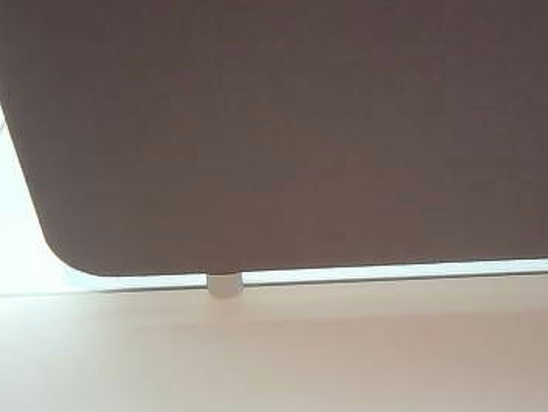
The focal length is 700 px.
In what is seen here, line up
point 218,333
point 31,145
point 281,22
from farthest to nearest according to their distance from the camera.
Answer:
1. point 218,333
2. point 31,145
3. point 281,22

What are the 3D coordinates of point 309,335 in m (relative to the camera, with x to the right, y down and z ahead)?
(0.022, 0.080, 0.434)

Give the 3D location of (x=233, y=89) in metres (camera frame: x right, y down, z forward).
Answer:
(-0.021, -0.060, 0.372)

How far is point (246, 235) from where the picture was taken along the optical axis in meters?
0.431

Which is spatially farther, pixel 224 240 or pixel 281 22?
pixel 224 240

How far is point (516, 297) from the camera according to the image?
1.471 feet

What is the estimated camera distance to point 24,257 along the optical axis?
1.673ft

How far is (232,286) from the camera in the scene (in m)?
0.463

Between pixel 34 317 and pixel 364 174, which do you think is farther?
pixel 34 317

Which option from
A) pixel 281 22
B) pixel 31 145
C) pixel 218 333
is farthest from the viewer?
pixel 218 333

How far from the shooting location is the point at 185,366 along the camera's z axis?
41.9 centimetres

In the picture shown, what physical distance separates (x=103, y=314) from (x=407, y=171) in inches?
8.43

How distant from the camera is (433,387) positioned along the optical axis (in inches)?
15.52

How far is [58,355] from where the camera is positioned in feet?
1.422

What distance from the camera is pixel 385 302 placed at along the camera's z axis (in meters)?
0.453

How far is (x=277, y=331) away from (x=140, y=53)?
0.184 m

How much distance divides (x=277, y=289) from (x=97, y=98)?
17.1 centimetres

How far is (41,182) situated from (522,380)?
296 millimetres

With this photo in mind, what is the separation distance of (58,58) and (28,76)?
0.064 feet

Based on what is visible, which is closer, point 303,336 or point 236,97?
point 236,97

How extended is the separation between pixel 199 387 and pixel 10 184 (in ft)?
0.897

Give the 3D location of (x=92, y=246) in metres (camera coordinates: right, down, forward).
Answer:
(-0.109, 0.025, 0.437)

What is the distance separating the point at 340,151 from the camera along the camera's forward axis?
1.294ft
